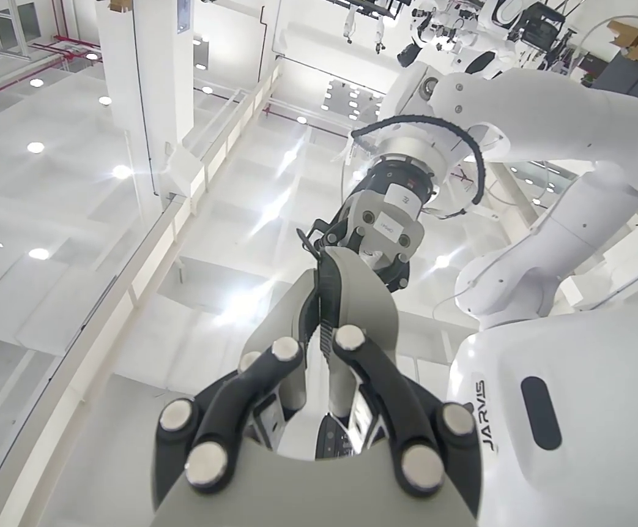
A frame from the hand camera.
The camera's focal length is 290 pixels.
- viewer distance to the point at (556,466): 25.4 cm
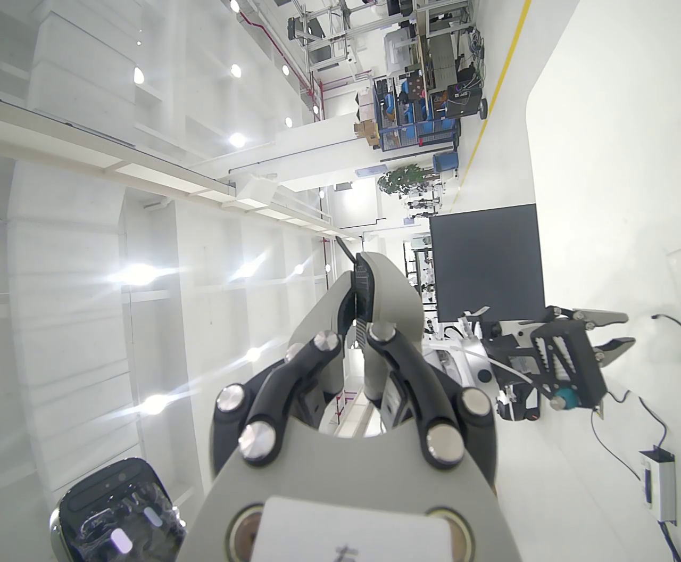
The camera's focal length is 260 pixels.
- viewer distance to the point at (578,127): 42.3 cm
